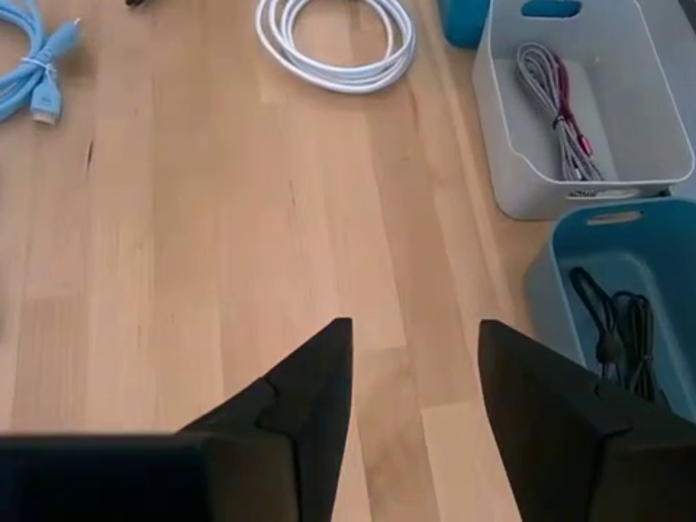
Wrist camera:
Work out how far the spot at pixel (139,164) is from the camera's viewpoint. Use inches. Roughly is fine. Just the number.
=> 16
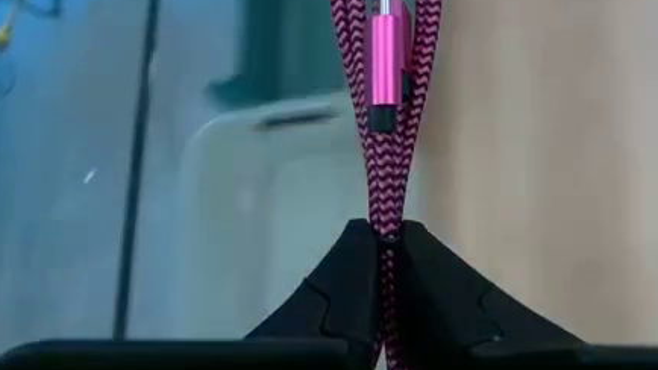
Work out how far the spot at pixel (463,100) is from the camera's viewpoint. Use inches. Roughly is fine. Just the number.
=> 12
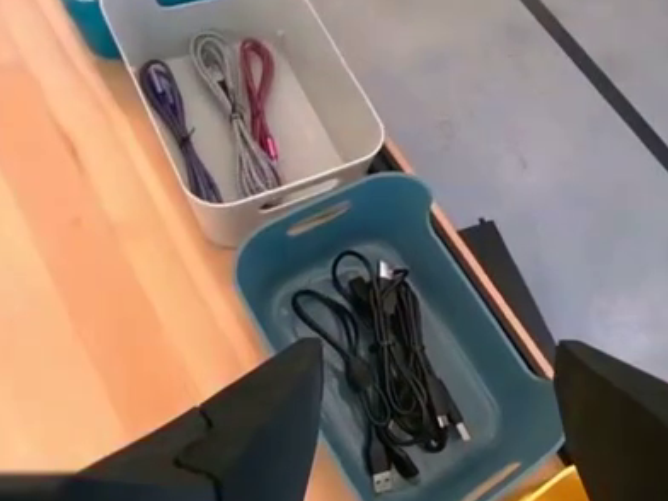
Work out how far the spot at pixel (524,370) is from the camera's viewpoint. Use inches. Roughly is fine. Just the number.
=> 14
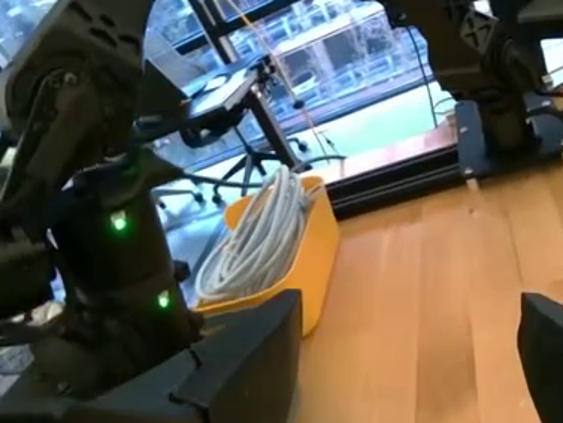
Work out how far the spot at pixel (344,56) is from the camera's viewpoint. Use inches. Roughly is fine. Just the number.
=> 125
